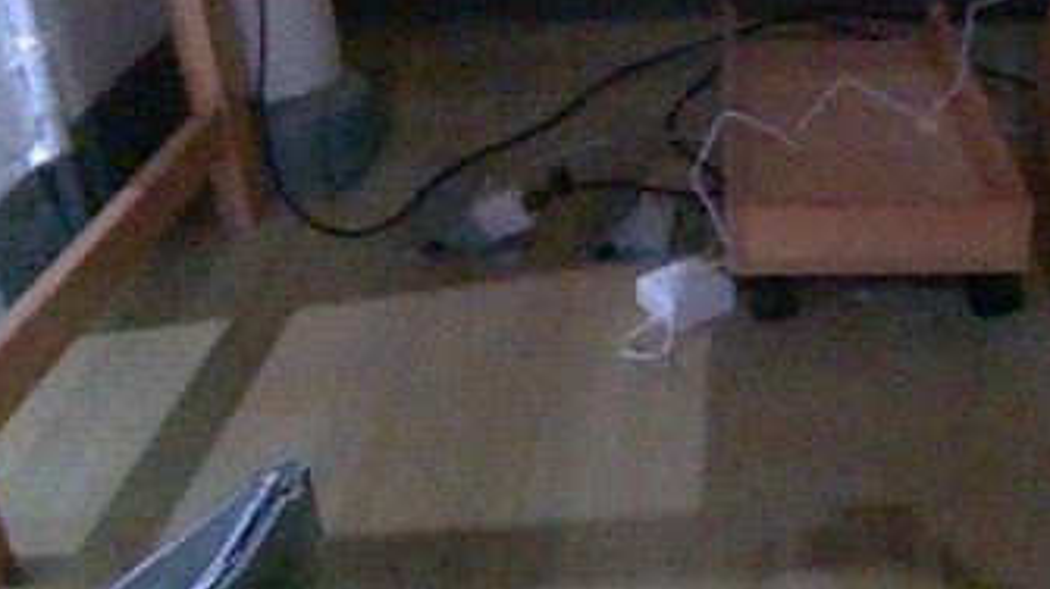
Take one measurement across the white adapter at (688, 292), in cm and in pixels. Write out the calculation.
True size ≈ 7.7 cm
Edges: (645, 310), (730, 276)
Apparent size = √((730 − 645)² + (310 − 276)²) = 92 px
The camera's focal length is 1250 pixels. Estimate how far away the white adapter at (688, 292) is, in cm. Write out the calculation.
Depth = focal length × true size ÷ apparent size = 1250 × 7.7 ÷ 92 = 104.6 cm
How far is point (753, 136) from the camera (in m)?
1.193
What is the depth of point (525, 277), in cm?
110.5
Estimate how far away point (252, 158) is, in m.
1.166
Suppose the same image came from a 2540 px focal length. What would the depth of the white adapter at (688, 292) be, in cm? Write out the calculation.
Depth = focal length × true size ÷ apparent size = 2540 × 7.7 ÷ 92 = 212.6 cm
